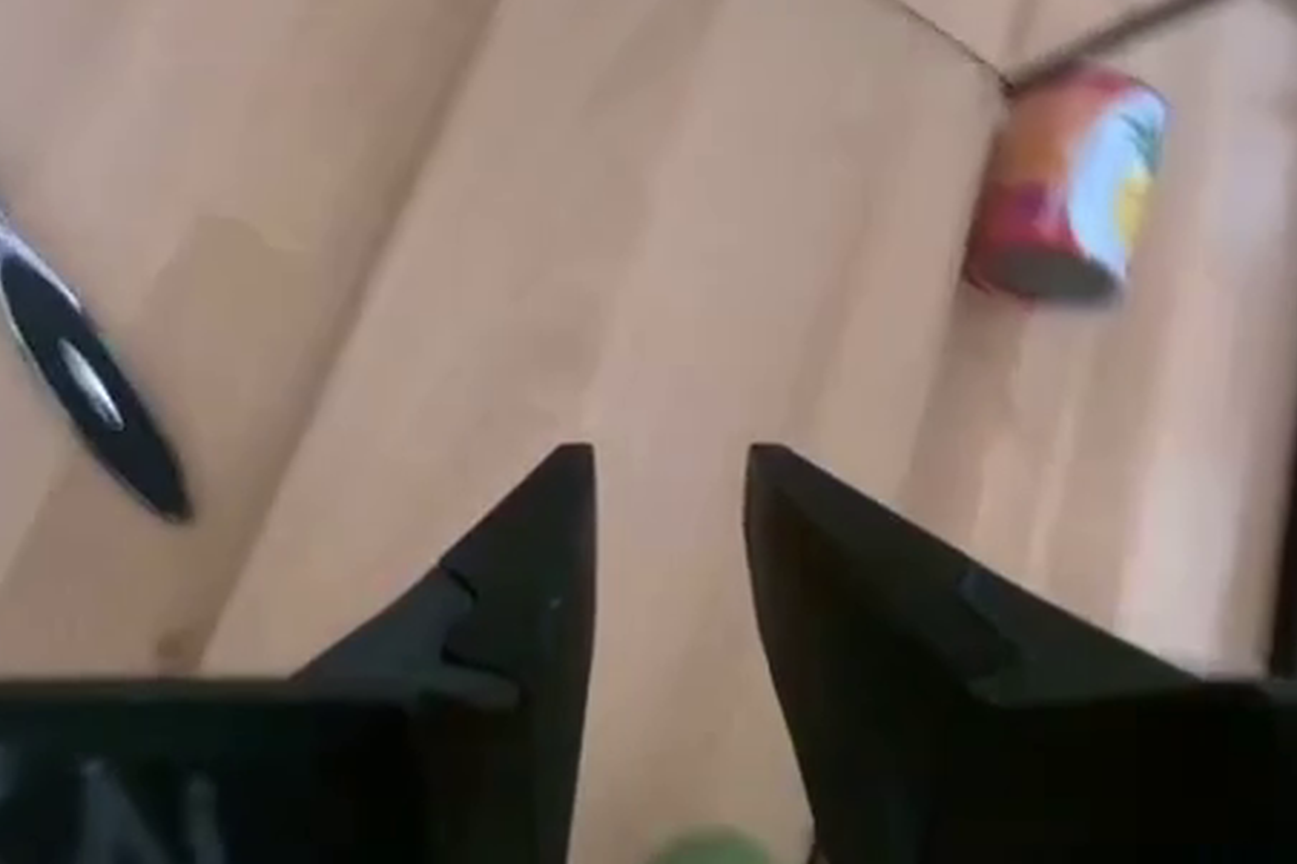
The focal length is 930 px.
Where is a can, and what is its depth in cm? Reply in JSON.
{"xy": [1074, 162], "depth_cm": 37.2}
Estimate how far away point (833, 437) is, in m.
0.320
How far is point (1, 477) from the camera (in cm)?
26.2
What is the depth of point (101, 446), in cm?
26.5
